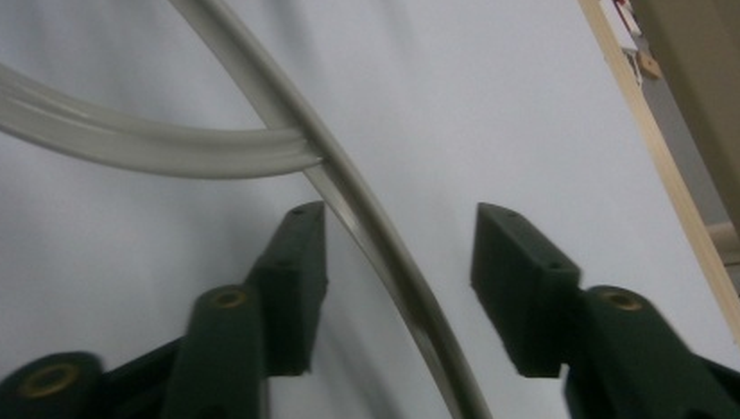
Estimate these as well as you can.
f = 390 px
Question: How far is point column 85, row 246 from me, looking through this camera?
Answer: 0.094 m

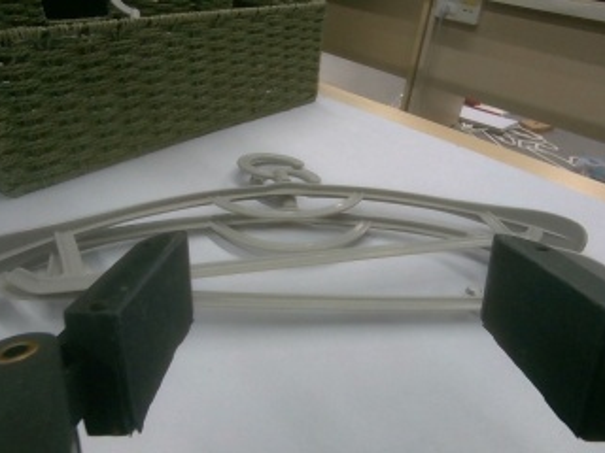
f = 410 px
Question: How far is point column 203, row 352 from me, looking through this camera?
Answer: 0.226 m

